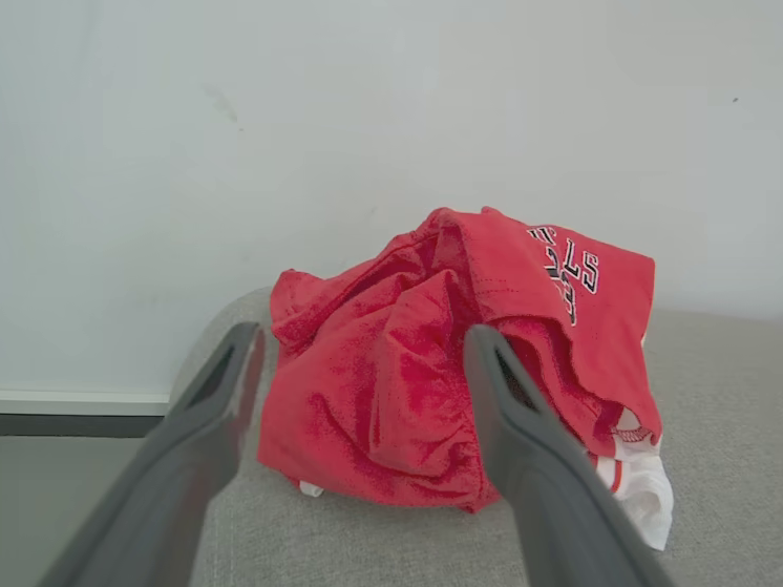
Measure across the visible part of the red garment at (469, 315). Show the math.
Real size: about 12.6 cm
Endpoints: (454, 504), (478, 213)
Size in pixels = sqrt((478 - 454)^2 + (504 - 213)^2) = 292 px
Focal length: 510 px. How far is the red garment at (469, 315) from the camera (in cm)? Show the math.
Depth = focal length * real size / size in pixels = 510 * 12.6 / 292 = 22.0 cm
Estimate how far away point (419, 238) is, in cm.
26.8
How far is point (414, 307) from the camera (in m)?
0.220
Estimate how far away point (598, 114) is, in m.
0.514
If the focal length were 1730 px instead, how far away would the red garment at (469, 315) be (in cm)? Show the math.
Depth = focal length * real size / size in pixels = 1730 * 12.6 / 292 = 74.7 cm
